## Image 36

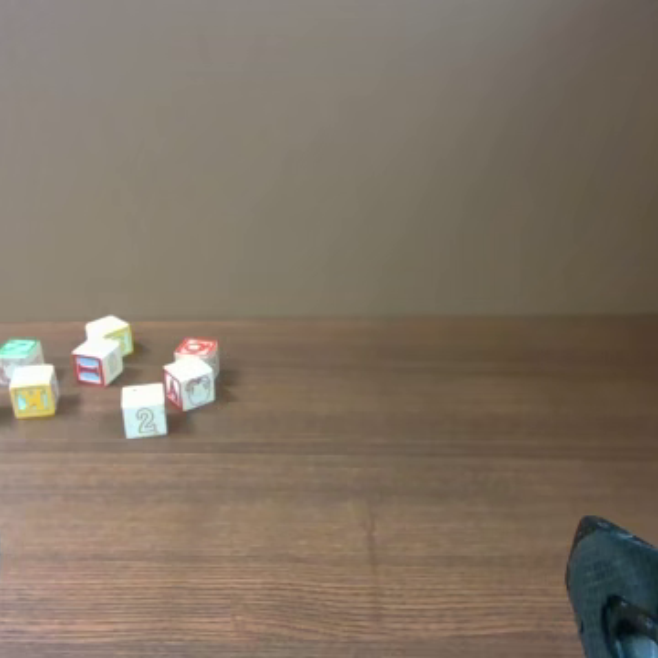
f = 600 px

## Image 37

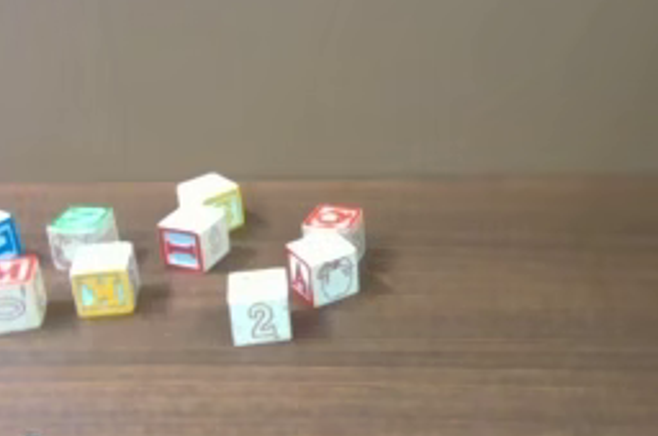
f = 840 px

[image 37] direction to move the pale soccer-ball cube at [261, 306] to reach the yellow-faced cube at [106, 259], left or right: left
